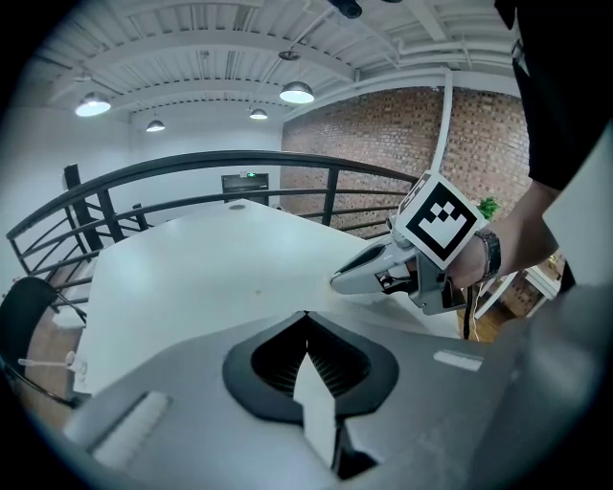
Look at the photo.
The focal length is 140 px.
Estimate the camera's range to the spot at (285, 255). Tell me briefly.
It's about 31.3 cm away.
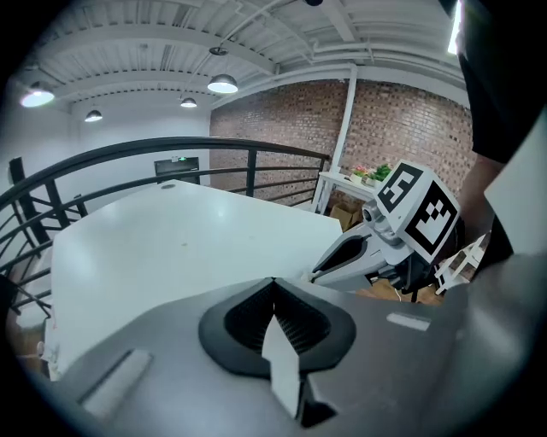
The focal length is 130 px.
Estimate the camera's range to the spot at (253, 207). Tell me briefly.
It's about 42.0 cm away.
